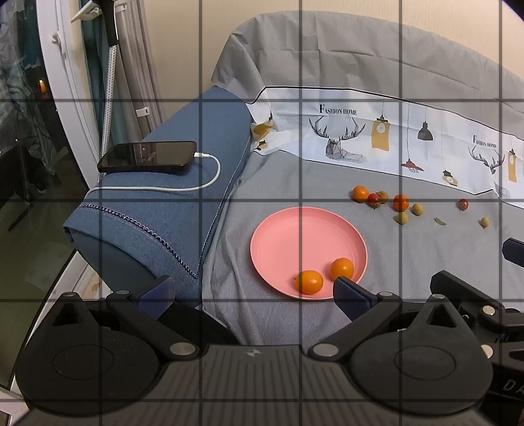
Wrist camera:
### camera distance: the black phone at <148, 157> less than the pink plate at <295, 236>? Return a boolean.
True

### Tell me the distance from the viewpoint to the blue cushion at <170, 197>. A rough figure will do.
32 centimetres.

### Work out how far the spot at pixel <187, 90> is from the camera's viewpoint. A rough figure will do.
96 centimetres.

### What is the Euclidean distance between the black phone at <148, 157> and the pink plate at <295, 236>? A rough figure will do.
29 centimetres.

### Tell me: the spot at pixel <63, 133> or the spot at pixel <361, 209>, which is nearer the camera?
The spot at pixel <361, 209>.

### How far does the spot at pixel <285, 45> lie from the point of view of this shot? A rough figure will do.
62 centimetres.

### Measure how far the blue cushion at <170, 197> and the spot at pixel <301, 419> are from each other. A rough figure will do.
32 centimetres.

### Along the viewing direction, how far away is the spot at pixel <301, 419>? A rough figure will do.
4 centimetres.

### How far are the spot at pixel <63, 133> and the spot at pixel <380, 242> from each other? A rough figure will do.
119 centimetres.

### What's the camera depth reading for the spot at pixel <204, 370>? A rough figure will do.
5 centimetres.

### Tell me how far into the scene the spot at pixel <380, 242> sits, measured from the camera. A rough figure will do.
43 centimetres.

